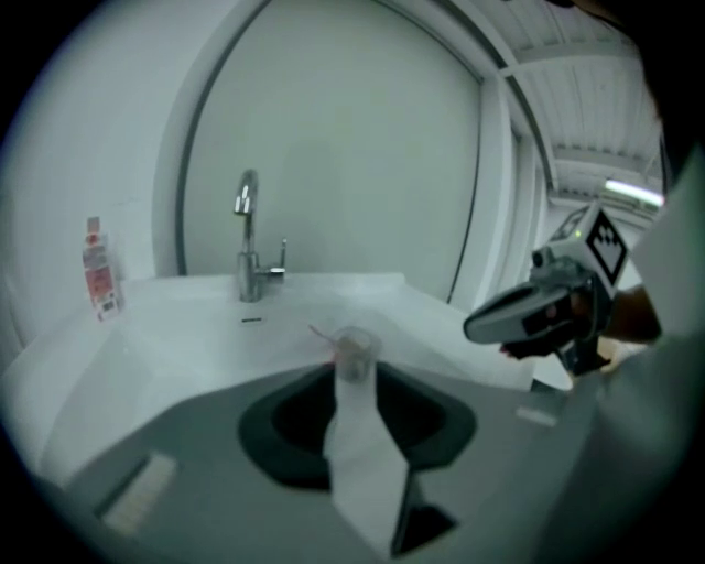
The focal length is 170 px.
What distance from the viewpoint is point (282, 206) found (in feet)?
1.562

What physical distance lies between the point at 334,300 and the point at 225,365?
0.304 m

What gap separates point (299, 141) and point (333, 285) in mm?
487

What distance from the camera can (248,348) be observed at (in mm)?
307

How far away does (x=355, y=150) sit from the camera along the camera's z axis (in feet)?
1.714

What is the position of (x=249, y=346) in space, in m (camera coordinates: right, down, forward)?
(-0.222, 0.139, 0.308)

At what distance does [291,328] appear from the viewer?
14.08 inches

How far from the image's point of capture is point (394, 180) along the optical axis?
63.7 cm

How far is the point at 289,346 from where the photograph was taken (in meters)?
0.352

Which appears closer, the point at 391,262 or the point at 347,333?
the point at 347,333

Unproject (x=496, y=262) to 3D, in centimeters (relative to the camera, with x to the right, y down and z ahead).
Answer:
(103.1, -13.7, 98.1)

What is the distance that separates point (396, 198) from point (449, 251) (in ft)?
1.842

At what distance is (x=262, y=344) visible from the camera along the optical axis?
12.73 inches

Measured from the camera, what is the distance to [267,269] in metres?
0.341

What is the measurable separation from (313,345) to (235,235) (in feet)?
1.296

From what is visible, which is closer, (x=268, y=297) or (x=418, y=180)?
(x=268, y=297)

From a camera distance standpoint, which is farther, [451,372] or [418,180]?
[418,180]

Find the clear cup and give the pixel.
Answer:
(356, 350)
